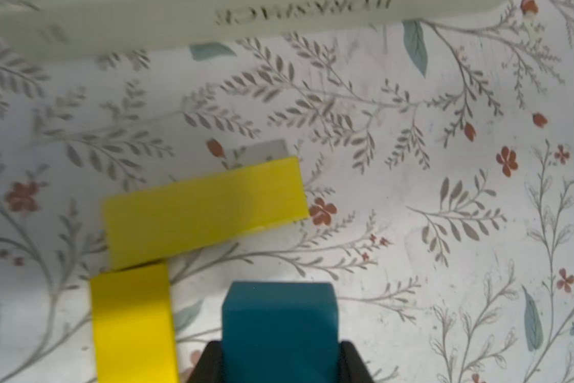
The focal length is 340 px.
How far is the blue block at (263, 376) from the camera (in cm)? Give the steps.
Real size ≈ 2.7 cm
Endpoints: (224, 376), (336, 376)
Size in pixels = 336 - 224 = 112 px
Distance from the camera = focal length * real size / size in pixels = 340 * 2.7 / 112 = 8.2 cm
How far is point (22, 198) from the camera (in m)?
0.149
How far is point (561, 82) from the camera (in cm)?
23.6
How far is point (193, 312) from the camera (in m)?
0.161
